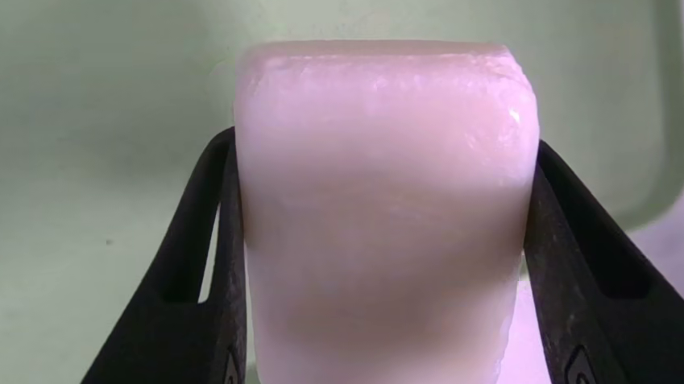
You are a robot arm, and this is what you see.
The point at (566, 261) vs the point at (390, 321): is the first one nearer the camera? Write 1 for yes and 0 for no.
1
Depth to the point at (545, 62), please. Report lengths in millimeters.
I'd say 257 mm.
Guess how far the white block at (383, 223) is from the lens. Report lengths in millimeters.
The depth is 113 mm.
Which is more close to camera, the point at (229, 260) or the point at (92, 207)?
The point at (229, 260) is in front.
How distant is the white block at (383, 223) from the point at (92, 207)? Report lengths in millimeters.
I'd say 149 mm.
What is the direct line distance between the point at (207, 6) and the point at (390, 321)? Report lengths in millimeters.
Estimated: 151 mm.
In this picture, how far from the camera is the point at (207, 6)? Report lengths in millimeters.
It's roughly 207 mm from the lens.
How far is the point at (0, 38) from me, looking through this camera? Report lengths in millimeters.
Close to 190 mm.
